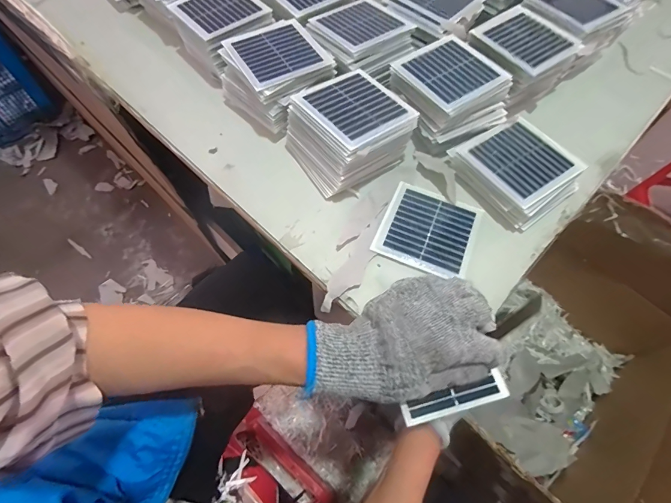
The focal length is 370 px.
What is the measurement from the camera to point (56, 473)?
0.329m

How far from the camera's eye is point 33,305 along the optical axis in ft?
0.737

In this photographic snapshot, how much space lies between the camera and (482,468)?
758mm

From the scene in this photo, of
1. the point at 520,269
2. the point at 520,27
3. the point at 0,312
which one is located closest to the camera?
the point at 0,312

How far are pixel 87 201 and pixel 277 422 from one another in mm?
1030

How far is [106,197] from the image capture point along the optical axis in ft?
4.353

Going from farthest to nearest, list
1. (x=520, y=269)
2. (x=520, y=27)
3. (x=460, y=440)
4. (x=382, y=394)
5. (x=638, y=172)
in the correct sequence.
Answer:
(x=638, y=172) → (x=460, y=440) → (x=520, y=27) → (x=520, y=269) → (x=382, y=394)

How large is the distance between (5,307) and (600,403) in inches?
45.16

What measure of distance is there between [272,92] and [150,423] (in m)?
0.351

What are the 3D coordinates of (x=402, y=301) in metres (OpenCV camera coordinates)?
(0.053, 0.040, 0.293)

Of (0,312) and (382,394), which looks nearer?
(0,312)

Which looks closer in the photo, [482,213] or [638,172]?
[482,213]

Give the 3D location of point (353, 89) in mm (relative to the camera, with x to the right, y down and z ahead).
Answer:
(19, -174, 393)

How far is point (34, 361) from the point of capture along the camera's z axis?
8.37 inches

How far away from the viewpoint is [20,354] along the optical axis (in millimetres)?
209

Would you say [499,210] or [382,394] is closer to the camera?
[382,394]

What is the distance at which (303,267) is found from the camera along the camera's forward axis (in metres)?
0.361

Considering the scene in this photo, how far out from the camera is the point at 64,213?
128.7cm

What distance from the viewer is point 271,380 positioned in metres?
0.274

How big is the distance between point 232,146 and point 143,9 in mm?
318

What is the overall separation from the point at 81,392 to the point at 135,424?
12.5cm

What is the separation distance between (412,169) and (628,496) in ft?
2.345

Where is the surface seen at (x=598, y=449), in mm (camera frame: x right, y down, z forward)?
(577, 434, 803)
